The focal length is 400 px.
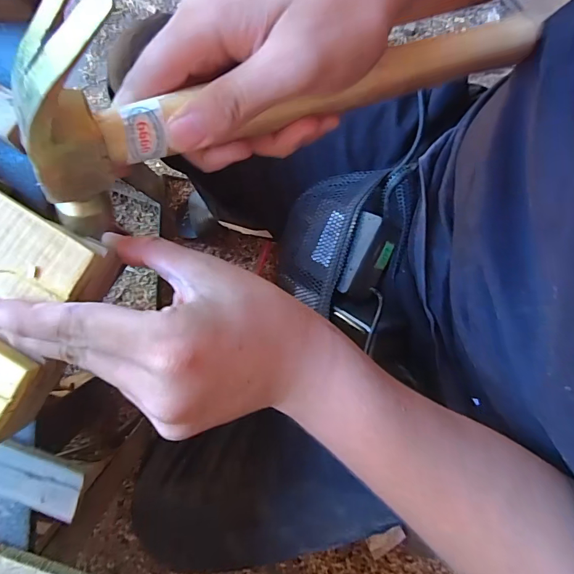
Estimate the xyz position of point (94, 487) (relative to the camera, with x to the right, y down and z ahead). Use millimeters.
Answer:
(-290, 290, 618)

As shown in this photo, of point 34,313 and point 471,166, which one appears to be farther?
point 471,166

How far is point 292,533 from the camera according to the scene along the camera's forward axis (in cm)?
43.3

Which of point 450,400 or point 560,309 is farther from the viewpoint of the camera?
point 450,400

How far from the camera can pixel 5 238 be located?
0.179m

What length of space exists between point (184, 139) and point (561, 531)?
0.278 m

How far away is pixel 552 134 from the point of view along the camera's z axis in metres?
0.222

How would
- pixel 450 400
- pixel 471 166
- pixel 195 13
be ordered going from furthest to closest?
pixel 450 400, pixel 471 166, pixel 195 13

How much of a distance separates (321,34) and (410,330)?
10.42 inches

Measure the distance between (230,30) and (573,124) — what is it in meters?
0.175

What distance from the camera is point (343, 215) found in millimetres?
370

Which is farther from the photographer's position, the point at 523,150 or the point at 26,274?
the point at 523,150

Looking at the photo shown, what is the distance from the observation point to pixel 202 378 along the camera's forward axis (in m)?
0.177

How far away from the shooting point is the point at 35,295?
180mm

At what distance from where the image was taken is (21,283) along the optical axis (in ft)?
0.587

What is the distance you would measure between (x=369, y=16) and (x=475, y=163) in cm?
16.6

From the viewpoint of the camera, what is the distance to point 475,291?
29.4 centimetres

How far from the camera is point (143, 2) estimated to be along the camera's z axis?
3.050 feet

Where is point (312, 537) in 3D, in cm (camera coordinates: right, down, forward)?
(1.9, 23.8, 43.8)

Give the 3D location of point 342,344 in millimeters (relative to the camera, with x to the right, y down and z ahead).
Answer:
(28, 29, 229)

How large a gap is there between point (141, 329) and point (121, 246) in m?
0.069

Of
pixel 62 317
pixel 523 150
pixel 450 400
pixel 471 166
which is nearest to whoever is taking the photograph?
pixel 62 317

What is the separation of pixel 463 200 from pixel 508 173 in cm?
5.0
